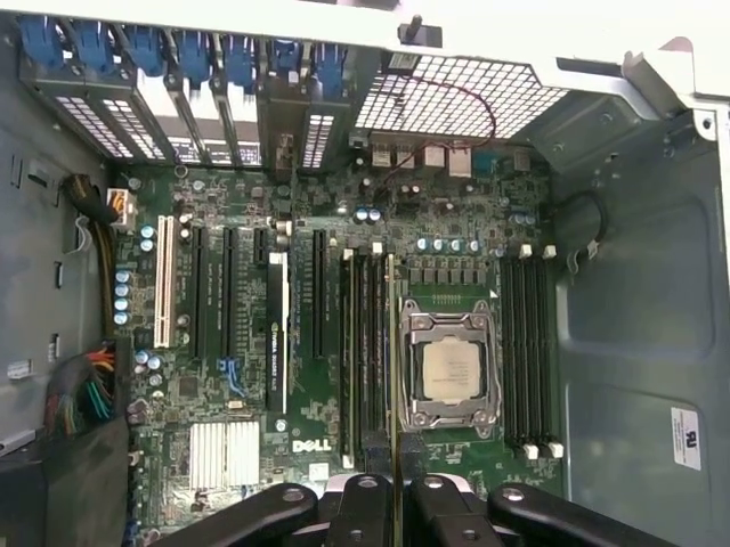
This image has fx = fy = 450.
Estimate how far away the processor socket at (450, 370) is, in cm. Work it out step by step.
Physical size ~ 8.2 cm
Endpoints: (450, 313), (450, 426)
Size in the image = 426 - 313 = 113 px
Distance = focal length * physical size / size in the image = 450 * 8.2 / 113 = 32.7 cm
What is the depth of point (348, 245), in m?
0.327
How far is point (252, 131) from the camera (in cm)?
25.7
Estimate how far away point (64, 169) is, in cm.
24.2
